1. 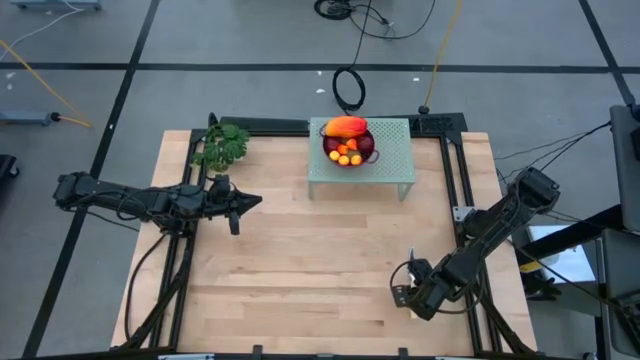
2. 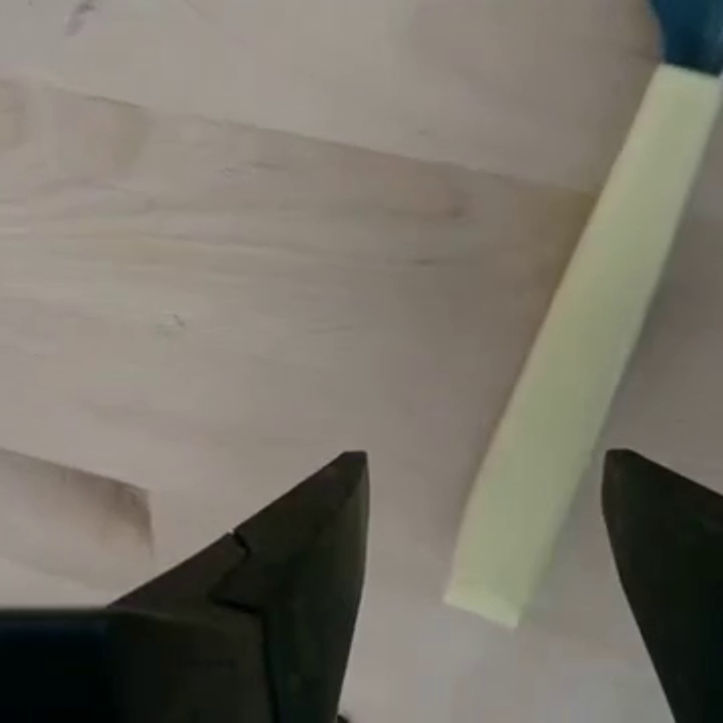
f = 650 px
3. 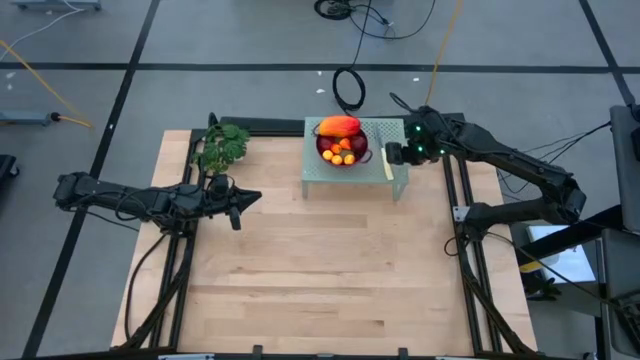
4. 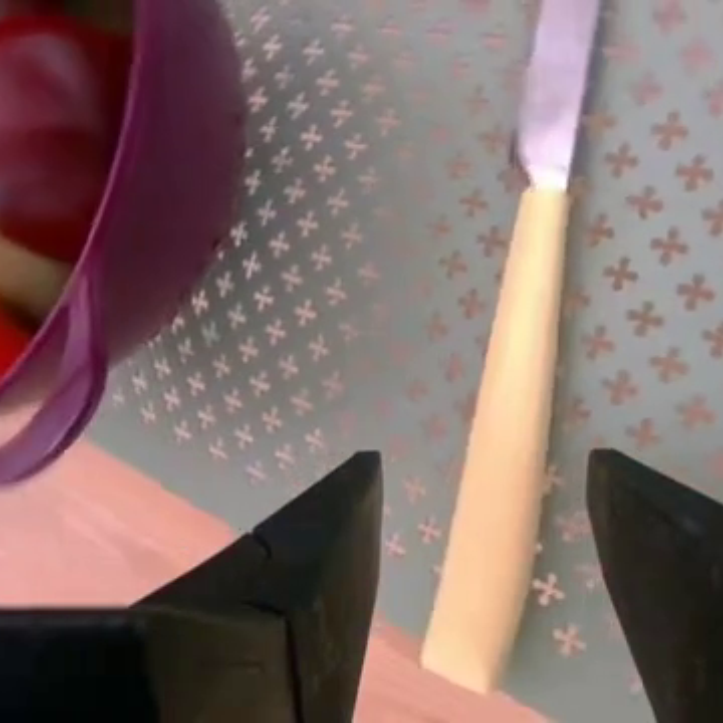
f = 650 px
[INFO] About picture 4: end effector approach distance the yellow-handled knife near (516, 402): 35mm
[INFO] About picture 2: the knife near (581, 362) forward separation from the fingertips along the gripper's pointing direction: 11mm
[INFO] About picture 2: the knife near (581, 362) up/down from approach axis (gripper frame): up by 16mm
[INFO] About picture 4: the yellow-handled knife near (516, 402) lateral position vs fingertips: right by 10mm
